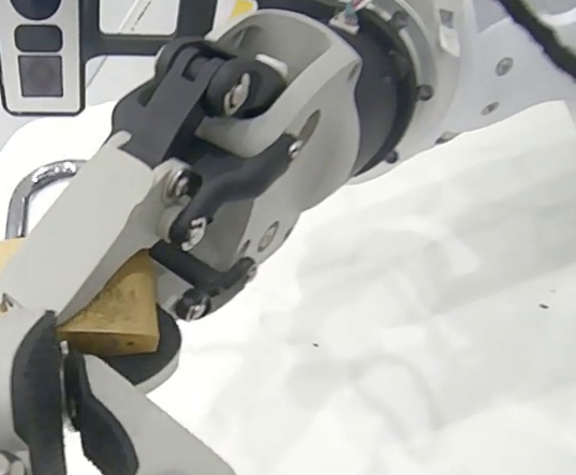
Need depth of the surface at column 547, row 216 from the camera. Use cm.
about 40.7 cm
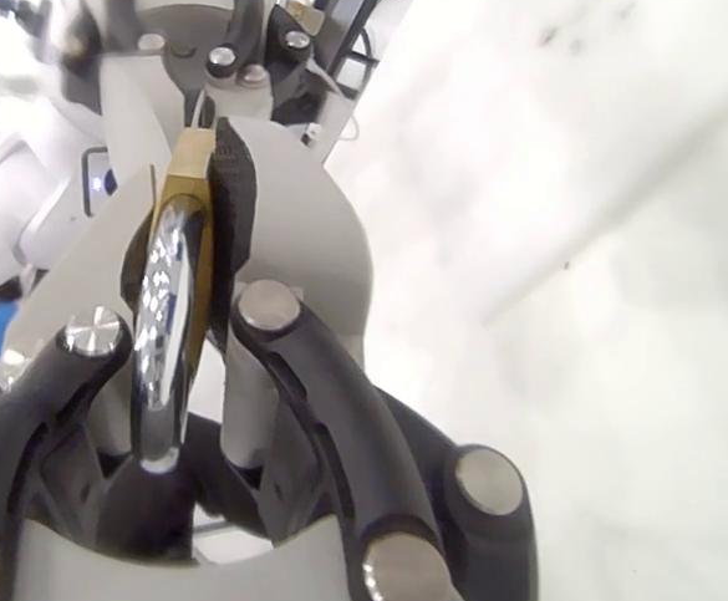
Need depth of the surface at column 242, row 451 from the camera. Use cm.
about 10.2 cm
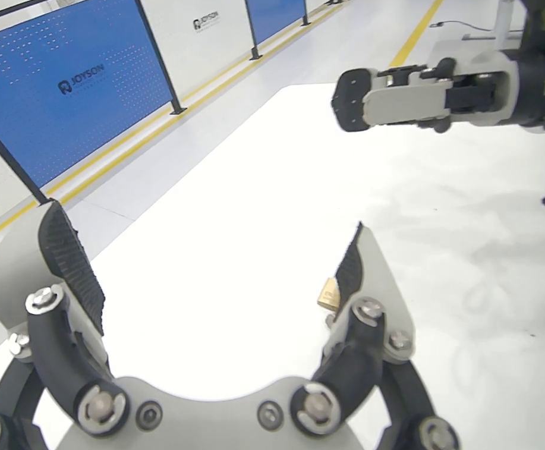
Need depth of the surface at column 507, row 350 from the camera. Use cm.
about 26.5 cm
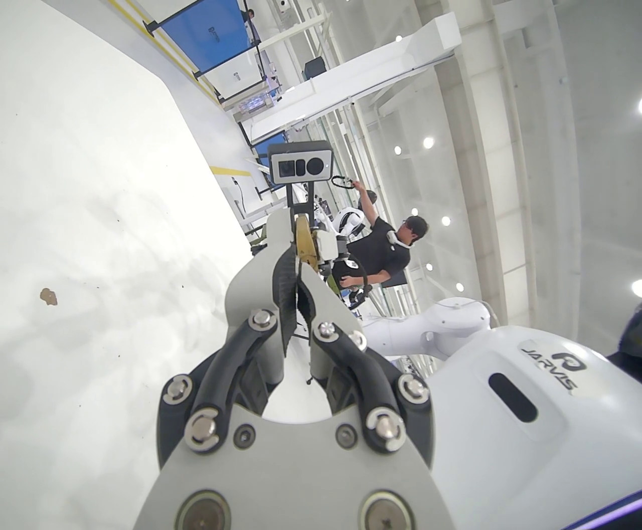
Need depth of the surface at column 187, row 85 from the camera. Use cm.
about 305.0 cm
